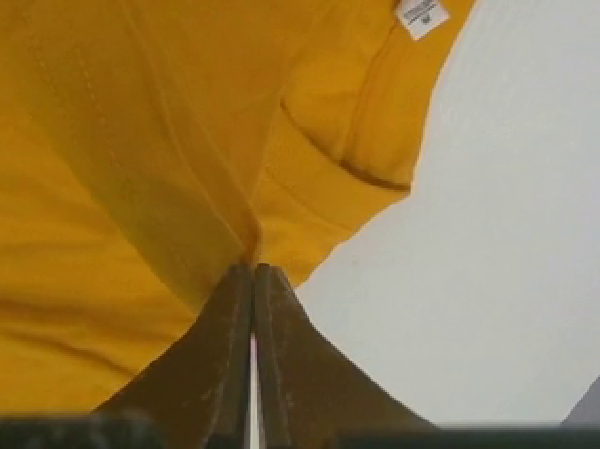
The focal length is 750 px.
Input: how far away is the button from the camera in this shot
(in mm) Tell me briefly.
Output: This image doesn't seem to have a button in it.
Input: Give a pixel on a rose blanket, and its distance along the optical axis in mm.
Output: I can't tell, because I don't see any rose blanket.
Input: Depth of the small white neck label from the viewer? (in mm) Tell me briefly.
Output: The camera sees the small white neck label at a depth of 241 mm.
